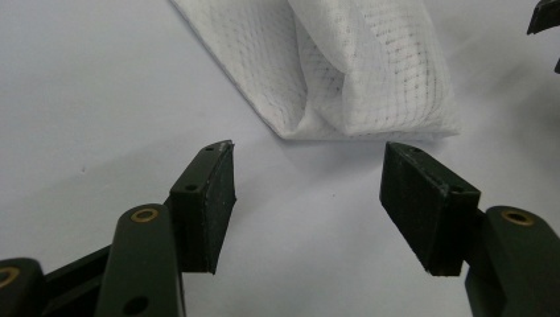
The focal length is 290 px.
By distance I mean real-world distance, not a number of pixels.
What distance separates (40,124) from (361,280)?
0.161 metres

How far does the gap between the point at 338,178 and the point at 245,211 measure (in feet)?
0.184

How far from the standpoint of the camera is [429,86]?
15.3 cm

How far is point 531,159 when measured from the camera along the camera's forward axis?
0.227m

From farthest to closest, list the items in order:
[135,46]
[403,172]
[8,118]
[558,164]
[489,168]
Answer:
[558,164] → [489,168] → [135,46] → [8,118] → [403,172]

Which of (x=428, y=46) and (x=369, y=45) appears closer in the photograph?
(x=369, y=45)

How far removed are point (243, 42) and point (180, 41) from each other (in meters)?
0.036

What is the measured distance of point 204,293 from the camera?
0.116m

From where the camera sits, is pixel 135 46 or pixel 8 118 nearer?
pixel 8 118

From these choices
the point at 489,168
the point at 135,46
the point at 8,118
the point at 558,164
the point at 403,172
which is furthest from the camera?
the point at 558,164

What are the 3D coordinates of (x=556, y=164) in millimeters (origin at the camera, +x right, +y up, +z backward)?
(229, -5, -236)

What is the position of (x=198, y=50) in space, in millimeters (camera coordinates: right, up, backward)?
(-46, 61, -161)

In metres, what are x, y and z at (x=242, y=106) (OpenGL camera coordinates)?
(-0.021, 0.029, -0.157)

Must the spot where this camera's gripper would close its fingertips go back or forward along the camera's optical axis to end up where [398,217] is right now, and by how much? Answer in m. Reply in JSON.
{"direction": "back", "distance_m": 0.020}

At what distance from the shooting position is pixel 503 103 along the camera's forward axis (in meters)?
0.246

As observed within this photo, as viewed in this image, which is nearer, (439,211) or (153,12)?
(439,211)

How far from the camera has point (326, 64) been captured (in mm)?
154

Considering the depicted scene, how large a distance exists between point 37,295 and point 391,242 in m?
0.148

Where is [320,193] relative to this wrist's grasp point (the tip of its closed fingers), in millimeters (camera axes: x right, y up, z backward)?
(11, -16, -40)

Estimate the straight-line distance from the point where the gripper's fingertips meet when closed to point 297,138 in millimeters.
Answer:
46

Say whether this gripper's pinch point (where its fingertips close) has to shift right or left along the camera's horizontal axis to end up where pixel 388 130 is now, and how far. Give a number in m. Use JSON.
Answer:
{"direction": "right", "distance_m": 0.045}

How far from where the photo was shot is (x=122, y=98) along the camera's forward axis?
0.446 ft

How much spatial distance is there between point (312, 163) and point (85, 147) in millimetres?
107

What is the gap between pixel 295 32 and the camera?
0.192 m

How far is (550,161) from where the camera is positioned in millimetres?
234

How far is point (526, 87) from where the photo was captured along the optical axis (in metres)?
0.268

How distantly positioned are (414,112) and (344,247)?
0.078 m
